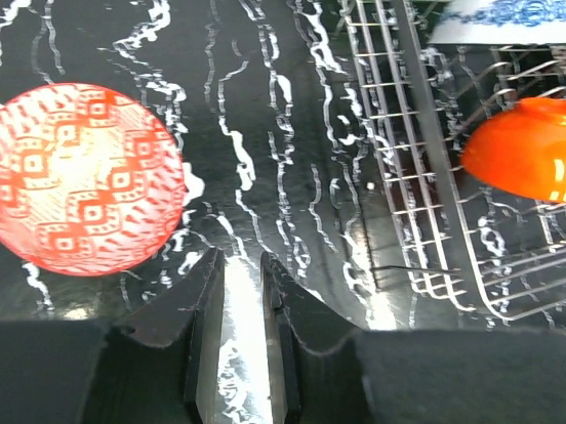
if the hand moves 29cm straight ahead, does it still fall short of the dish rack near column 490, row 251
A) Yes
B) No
B) No
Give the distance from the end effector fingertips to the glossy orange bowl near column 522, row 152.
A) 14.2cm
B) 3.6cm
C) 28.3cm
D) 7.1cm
C) 28.3cm
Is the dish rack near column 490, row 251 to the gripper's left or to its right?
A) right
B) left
A) right
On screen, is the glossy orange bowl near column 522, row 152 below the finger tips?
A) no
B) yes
A) no
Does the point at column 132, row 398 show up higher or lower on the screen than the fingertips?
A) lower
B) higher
A) lower
